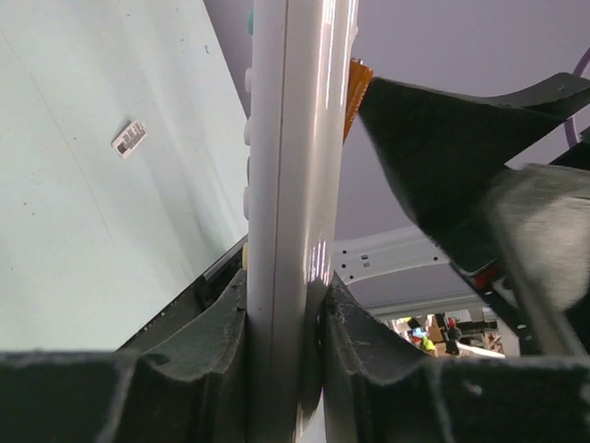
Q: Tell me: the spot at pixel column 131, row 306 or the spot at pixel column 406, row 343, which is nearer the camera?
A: The spot at pixel column 406, row 343 is in front.
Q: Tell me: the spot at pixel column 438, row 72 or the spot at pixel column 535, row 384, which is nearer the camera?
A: The spot at pixel column 535, row 384 is in front.
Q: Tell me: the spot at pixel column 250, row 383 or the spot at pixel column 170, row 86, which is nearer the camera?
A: The spot at pixel column 250, row 383 is in front.
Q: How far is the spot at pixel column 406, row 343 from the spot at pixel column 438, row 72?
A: It's about 0.763 metres.
